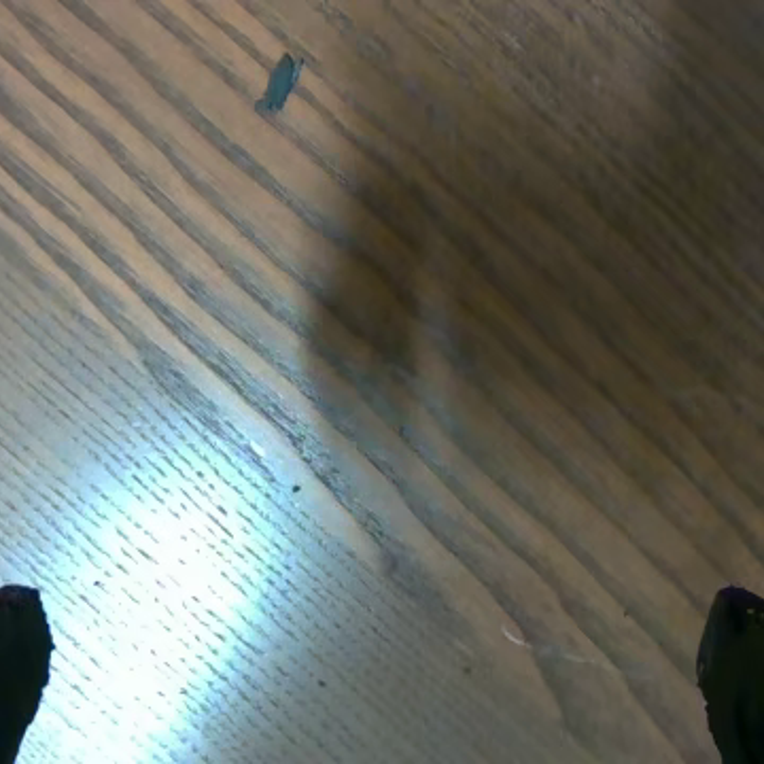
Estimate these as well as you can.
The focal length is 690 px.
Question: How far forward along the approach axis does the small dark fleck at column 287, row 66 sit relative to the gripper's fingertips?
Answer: ~10.9 centimeters

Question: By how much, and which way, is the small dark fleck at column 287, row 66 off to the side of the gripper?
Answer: left by 1.7 centimeters

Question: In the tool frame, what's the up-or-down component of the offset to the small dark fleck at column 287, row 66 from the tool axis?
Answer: up by 6.8 centimeters

